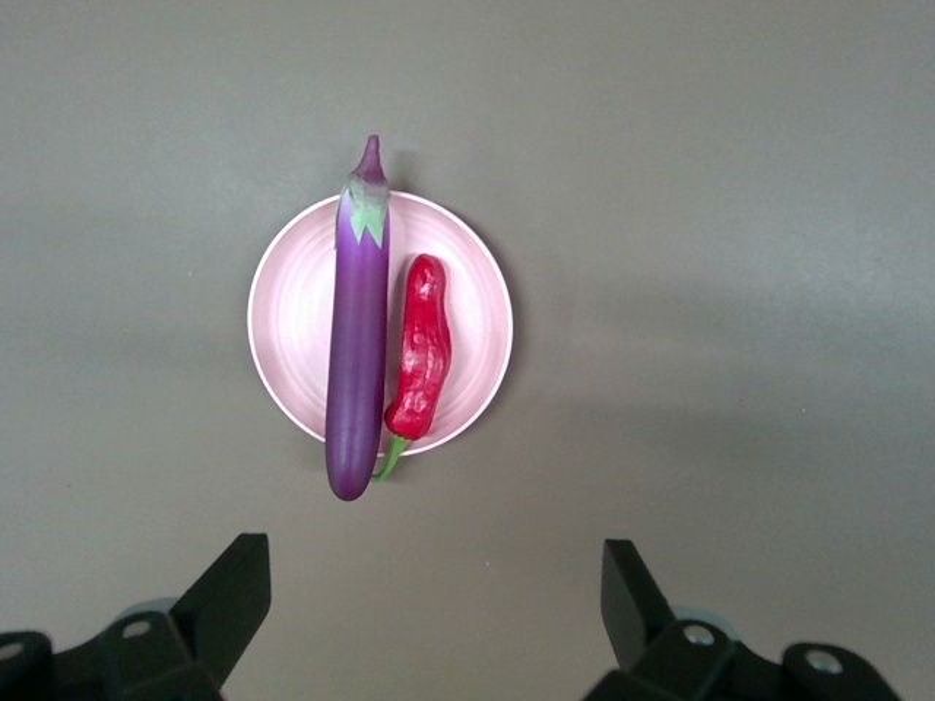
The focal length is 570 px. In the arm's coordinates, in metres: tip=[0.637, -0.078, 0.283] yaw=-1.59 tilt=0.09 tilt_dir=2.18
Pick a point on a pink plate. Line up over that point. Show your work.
Pink plate: at (294, 281)
Where the gripper would land: (483, 390)
Offset right in the picture ≈ -0.144 m
Offset up in the picture ≈ 0.083 m
Picture right, in the arm's axes = (cos(yaw), sin(yaw)) = (cos(-1.59), sin(-1.59)) = (-0.019, -1.000)
Picture up, in the arm's axes = (-sin(yaw), cos(yaw)) = (1.000, -0.019)
Move = offset right · picture right + offset up · picture up = -0.144 · (-0.019, -1.000) + 0.083 · (1.000, -0.019) = (0.086, 0.142) m
New position = tip + move = (0.637, -0.078) + (0.086, 0.142) = (0.723, 0.064) m
Distance to move = √(0.086² + 0.142²) = 0.166 m
Already lined up (within 0.02 m)? 0.166 ≥ 0.02, so no
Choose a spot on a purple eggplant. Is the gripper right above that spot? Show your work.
Purple eggplant: at (361, 232)
Where the gripper would land: (483, 390)
Offset right in the picture ≈ -0.076 m
Offset up in the picture ≈ 0.115 m
Picture right, in the arm's axes = (cos(yaw), sin(yaw)) = (cos(-1.59), sin(-1.59)) = (-0.019, -1.000)
Picture up, in the arm's axes = (-sin(yaw), cos(yaw)) = (1.000, -0.019)
Move = offset right · picture right + offset up · picture up = -0.076 · (-0.019, -1.000) + 0.115 · (1.000, -0.019) = (0.116, 0.074) m
New position = tip + move = (0.637, -0.078) + (0.116, 0.074) = (0.753, -0.004) m
Distance to move = √(0.116² + 0.074²) = 0.138 m
Lined up (within 0.02 m)? 0.138 ≥ 0.02, so no
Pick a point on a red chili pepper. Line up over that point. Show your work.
Red chili pepper: at (427, 336)
Where the gripper would land: (483, 390)
Offset right in the picture ≈ -0.038 m
Offset up in the picture ≈ 0.042 m
Picture right, in the arm's axes = (cos(yaw), sin(yaw)) = (cos(-1.59), sin(-1.59)) = (-0.019, -1.000)
Picture up, in the arm's axes = (-sin(yaw), cos(yaw)) = (1.000, -0.019)
Move = offset right · picture right + offset up · picture up = -0.038 · (-0.019, -1.000) + 0.042 · (1.000, -0.019) = (0.043, 0.037) m
New position = tip + move = (0.637, -0.078) + (0.043, 0.037) = (0.680, -0.041) m
Distance to move = √(0.043² + 0.037²) = 0.057 m
Already lined up (within 0.02 m)? 0.057 ≥ 0.02, so no
